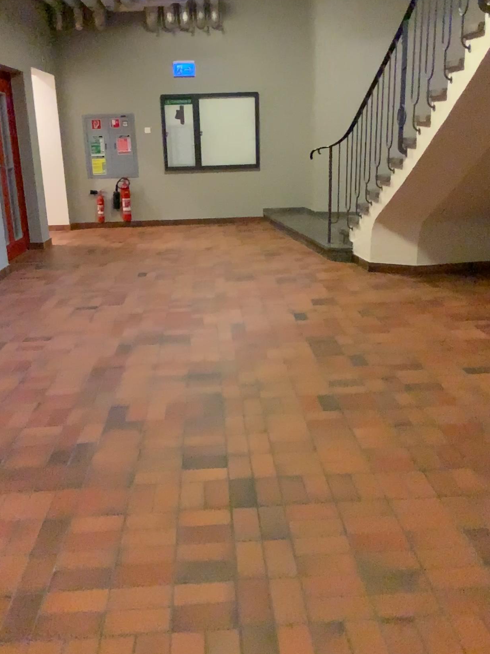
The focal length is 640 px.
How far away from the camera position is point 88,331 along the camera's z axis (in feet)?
15.5

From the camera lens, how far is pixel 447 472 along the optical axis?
2.69 metres

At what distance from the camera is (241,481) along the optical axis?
2669mm

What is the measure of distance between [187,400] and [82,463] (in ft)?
2.58

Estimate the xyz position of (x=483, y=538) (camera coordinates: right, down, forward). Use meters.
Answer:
(0.83, 0.73, 2.27)

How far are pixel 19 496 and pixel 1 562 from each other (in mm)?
415

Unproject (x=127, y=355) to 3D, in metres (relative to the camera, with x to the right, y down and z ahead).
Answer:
(-0.77, 0.19, 4.21)

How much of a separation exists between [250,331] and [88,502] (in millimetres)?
2292

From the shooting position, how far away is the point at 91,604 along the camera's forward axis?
2.01m

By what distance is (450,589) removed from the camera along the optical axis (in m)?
2.03

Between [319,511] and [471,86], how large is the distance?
293 cm

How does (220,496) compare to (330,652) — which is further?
(220,496)

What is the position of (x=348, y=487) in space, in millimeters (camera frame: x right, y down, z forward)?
(417, 643, 2599)

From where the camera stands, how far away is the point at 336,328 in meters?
4.63

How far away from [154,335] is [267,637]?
2.99 meters

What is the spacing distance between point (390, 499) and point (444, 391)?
115cm

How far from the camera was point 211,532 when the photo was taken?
2.34 metres

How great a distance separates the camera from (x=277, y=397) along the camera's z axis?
3494 mm

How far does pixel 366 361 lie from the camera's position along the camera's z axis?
13.0 ft
